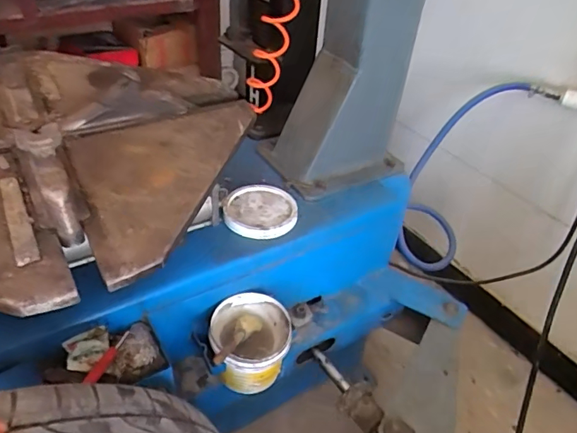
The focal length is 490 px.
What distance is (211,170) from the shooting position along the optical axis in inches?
23.63

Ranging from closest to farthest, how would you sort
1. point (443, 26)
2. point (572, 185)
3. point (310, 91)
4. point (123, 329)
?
1. point (123, 329)
2. point (310, 91)
3. point (572, 185)
4. point (443, 26)

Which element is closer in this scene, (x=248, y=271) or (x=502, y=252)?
(x=248, y=271)

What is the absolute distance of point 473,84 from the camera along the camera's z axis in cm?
140.3

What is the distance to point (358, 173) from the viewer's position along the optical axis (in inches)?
36.22

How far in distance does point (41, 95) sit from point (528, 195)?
105.3 centimetres

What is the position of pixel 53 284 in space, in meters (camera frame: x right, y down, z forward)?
(-0.214, 0.062, 0.442)

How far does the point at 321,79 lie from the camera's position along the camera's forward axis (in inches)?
35.67

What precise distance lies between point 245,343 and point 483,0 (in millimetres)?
922

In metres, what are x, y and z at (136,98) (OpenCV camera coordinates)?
(-0.211, -0.165, 0.675)

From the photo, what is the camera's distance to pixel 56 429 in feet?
1.414

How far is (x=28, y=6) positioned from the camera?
4.234 feet

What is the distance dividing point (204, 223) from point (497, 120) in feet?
2.387

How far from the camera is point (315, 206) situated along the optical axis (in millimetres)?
880

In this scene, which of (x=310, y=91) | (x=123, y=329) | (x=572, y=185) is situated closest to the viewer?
(x=123, y=329)

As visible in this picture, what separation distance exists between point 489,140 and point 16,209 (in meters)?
0.988

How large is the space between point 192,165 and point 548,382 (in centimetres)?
103.5

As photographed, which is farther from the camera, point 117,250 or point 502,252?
point 502,252

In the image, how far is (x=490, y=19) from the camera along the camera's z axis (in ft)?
3.845

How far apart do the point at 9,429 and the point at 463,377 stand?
3.498 feet

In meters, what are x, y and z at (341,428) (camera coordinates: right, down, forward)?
(0.115, 0.456, 1.044)

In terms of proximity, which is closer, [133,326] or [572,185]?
[133,326]

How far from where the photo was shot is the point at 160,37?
1.454 metres
